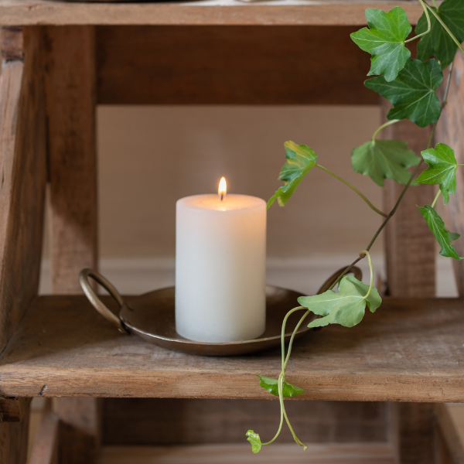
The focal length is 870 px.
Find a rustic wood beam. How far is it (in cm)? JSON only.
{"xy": [231, 65], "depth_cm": 111.1}
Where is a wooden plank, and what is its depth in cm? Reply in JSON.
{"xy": [237, 421], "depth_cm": 116.1}
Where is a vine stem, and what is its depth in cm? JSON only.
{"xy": [405, 187], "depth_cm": 83.7}
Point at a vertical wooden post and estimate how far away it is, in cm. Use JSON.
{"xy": [71, 153], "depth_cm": 104.2}
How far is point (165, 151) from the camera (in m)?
1.321
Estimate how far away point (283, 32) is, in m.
1.105
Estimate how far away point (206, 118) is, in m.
1.308
